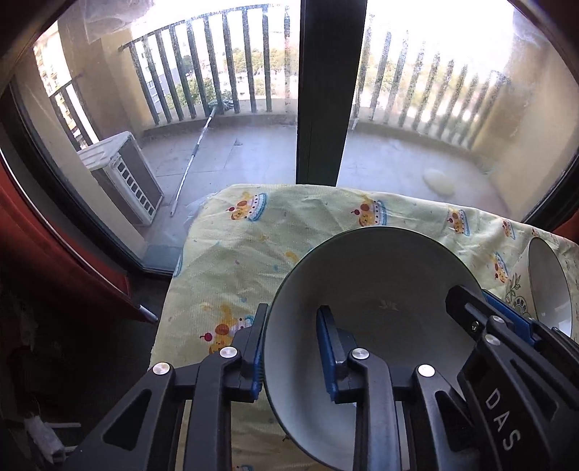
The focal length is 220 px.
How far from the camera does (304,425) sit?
0.236 ft

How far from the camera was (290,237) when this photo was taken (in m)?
0.186

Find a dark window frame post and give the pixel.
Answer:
[326, 91]

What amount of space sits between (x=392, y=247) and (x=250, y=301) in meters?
0.103

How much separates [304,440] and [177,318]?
11.3 centimetres

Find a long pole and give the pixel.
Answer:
(191, 159)

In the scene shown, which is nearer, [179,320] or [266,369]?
[266,369]

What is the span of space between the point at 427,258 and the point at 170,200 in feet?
4.480

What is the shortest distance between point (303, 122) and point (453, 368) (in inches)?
12.61

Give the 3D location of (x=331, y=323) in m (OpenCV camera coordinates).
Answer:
(0.018, 0.032, 0.097)

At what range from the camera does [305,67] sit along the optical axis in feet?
0.653

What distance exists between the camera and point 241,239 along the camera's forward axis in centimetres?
17.7

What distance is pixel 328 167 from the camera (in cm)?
34.5

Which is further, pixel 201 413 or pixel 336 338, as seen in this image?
pixel 336 338

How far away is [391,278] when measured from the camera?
0.122m

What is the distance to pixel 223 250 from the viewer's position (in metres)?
0.169

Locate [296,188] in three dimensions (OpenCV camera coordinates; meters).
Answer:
(0.005, -0.064, 0.214)

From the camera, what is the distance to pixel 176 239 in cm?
105.4
